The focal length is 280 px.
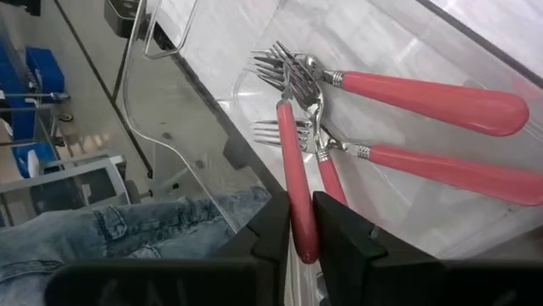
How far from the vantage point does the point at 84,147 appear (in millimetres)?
3086

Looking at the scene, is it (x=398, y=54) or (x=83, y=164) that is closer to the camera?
(x=398, y=54)

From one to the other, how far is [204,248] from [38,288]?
12.86 inches

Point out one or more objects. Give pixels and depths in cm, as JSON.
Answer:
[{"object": "pink-handled fork", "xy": [293, 171], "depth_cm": 10.6}]

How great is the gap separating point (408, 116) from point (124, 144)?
267.8cm

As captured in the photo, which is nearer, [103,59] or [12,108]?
[103,59]

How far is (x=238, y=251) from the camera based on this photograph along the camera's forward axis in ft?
0.197

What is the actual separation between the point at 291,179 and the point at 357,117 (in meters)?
0.131

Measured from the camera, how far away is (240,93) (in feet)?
0.931

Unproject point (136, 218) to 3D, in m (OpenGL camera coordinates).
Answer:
(-0.401, -0.188, -0.800)

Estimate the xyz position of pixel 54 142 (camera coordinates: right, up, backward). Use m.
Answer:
(-2.525, 0.143, -3.138)

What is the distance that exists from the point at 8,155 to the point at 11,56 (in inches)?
48.32

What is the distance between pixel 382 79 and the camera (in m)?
0.175

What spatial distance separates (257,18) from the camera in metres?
0.253

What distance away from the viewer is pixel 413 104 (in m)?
0.161

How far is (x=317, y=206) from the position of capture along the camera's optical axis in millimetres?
94

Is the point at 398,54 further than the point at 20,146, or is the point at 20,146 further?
the point at 20,146

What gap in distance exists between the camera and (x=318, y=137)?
22.4cm
